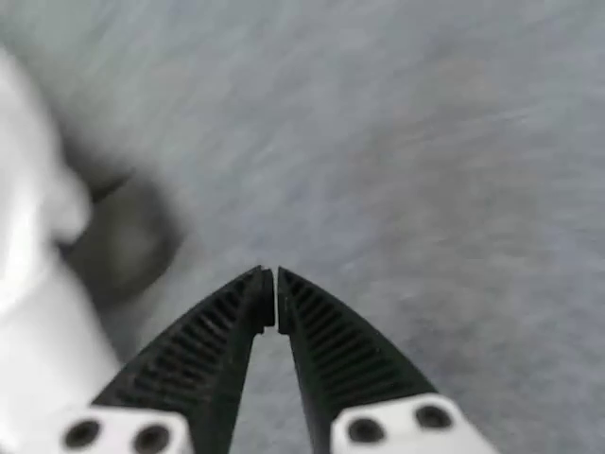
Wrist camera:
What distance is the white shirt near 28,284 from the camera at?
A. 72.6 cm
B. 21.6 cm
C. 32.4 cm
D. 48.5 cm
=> B. 21.6 cm
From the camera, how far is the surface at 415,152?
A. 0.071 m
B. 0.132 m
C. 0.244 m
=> C. 0.244 m
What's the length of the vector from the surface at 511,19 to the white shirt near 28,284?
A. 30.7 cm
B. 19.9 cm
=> A. 30.7 cm
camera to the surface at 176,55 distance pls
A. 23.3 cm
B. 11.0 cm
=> A. 23.3 cm
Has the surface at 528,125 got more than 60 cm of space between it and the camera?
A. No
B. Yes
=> A. No
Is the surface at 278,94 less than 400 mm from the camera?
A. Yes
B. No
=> A. Yes
